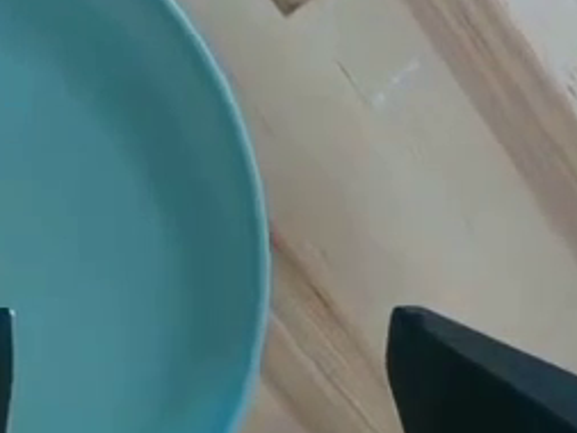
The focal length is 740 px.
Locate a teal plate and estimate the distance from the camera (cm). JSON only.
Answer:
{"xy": [85, 115], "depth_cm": 17.0}

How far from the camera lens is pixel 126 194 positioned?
0.571 feet

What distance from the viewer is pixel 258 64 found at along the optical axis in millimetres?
181

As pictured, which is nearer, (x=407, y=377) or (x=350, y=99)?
(x=407, y=377)

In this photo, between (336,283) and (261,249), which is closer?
(261,249)

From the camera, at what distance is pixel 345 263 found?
189 mm

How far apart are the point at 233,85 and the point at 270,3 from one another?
2.1 centimetres

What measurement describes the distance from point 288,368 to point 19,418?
0.068 meters

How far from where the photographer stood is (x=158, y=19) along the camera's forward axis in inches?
6.24

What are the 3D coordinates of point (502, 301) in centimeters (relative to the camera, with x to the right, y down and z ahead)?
(5.2, 2.1, 19.8)

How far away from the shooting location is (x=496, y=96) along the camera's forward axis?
192 millimetres

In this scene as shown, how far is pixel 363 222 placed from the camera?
0.620 ft

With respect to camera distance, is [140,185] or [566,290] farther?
[566,290]

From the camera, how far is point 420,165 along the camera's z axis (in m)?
0.190

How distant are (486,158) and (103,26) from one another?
9.8 cm

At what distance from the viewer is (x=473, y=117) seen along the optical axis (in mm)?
192

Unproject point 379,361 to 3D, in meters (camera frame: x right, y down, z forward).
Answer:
(0.022, 0.036, 0.193)

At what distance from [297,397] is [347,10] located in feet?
0.313
